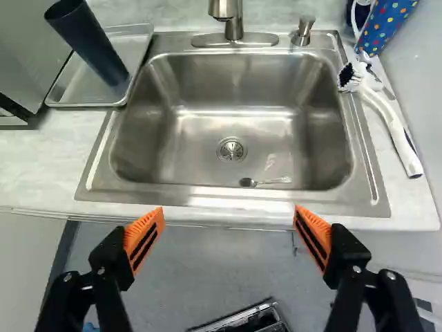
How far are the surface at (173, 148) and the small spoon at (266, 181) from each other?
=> The distance is about 35.4 centimetres.
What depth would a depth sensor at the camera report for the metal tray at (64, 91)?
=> Somewhere near 45.5 centimetres.
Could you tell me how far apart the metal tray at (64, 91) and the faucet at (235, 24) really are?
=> roughly 51.1 centimetres
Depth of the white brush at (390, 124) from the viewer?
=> I'd say 35.3 centimetres.
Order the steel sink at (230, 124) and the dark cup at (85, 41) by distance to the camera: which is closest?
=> That would be the dark cup.
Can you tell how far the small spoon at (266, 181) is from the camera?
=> It's roughly 55.8 centimetres from the lens.
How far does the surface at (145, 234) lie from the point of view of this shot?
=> Approximately 14.3 centimetres.
